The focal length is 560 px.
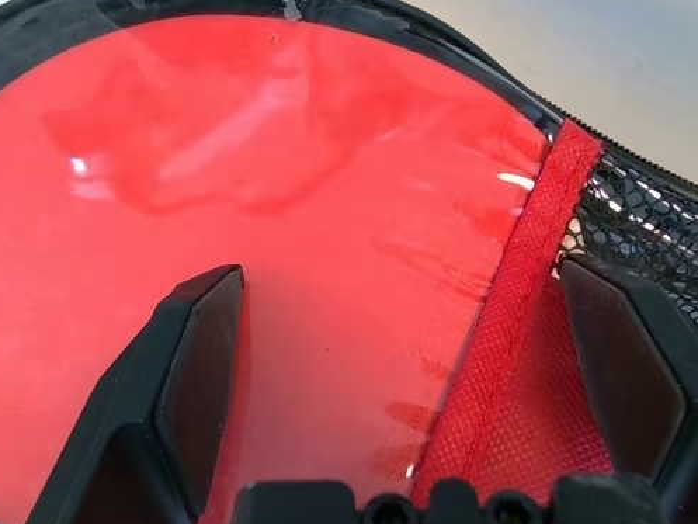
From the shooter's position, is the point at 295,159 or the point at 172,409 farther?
the point at 295,159

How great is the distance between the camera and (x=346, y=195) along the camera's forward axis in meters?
0.134

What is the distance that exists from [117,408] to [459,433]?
2.62 inches

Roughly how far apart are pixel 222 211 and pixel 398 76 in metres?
0.057

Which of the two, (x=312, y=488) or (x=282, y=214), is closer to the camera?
(x=312, y=488)

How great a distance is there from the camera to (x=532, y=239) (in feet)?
0.412

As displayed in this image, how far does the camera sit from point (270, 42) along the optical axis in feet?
0.485

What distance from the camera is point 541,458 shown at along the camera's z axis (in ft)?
0.367

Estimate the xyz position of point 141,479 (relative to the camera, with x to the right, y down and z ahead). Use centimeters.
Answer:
(-3.0, 3.1, 8.0)

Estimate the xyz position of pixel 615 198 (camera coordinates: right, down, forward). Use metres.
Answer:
(0.063, -0.015, 0.128)

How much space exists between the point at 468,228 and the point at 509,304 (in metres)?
0.020

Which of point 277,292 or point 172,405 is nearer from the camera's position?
point 172,405

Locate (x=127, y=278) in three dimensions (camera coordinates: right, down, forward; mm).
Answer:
(-50, 4, 127)

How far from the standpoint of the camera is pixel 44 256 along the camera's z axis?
12.9cm

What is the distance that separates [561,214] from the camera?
0.128 metres

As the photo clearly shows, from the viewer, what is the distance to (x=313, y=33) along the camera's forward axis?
0.489ft

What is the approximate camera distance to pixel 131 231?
131 mm

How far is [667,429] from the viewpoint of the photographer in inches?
2.99

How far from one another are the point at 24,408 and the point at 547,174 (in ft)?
0.414

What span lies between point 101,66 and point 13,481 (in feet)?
0.328

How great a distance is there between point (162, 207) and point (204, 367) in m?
0.051
